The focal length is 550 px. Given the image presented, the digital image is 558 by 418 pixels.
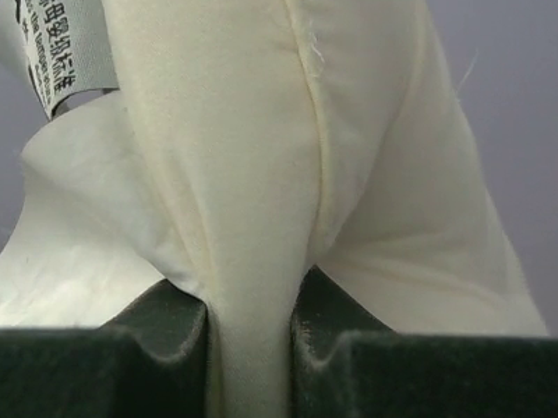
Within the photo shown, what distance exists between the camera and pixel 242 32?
0.090 metres

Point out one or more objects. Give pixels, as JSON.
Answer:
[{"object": "white label", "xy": [50, 24]}]

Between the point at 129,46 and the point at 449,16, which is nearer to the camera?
the point at 129,46

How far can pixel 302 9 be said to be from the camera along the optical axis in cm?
9.4

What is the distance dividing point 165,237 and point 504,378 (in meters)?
0.067

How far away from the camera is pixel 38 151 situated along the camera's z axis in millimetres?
103

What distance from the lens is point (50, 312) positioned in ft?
0.376

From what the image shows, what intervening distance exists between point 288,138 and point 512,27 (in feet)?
2.140

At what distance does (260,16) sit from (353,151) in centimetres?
3.0

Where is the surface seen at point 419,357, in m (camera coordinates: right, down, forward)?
(0.009, 0.009, 0.035)

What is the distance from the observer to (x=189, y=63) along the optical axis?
3.49 inches

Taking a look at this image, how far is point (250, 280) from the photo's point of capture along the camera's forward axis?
0.087 m

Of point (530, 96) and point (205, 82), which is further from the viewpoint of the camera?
point (530, 96)

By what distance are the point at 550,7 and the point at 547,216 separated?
10.68 inches

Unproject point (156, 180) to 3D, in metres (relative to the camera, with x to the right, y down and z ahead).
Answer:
(-0.021, -0.005, 0.092)

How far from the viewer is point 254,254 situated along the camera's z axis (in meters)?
0.088

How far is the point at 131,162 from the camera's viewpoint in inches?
3.74
